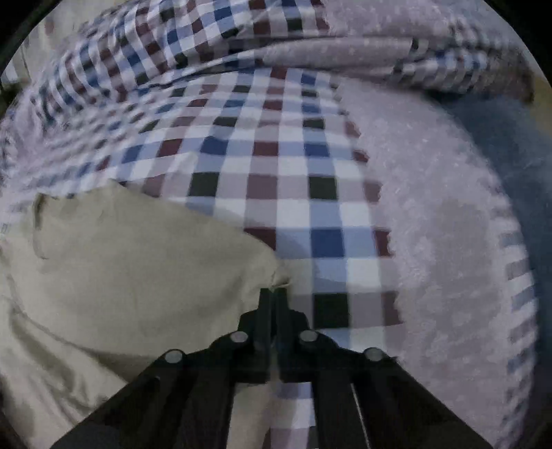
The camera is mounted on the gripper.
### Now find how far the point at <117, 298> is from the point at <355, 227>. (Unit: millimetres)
approx. 190 mm

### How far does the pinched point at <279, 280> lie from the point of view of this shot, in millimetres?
approx. 132 mm

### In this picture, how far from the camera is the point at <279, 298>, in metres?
approx. 0.107 m

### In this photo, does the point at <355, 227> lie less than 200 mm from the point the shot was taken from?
yes

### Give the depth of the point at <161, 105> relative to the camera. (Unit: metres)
approx. 0.238 m

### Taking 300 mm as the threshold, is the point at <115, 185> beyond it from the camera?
no

